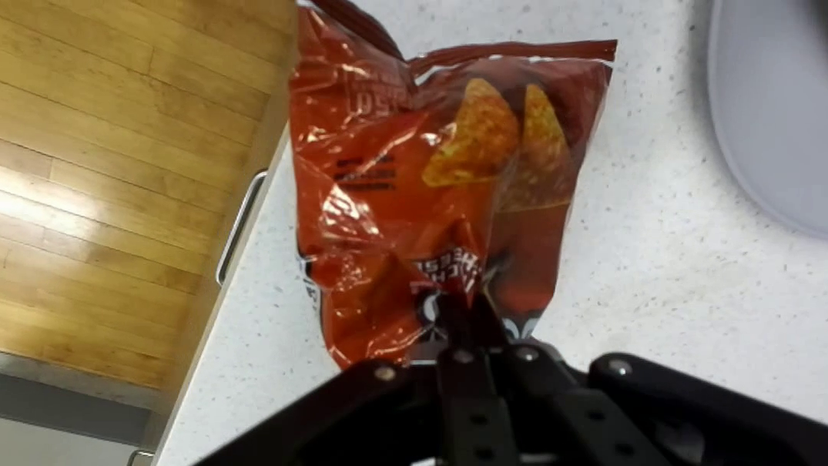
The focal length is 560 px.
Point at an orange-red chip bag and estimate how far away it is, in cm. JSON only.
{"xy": [439, 139], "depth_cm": 14.3}
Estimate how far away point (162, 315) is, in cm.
132.4
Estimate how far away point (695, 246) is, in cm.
28.1
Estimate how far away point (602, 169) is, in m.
0.254
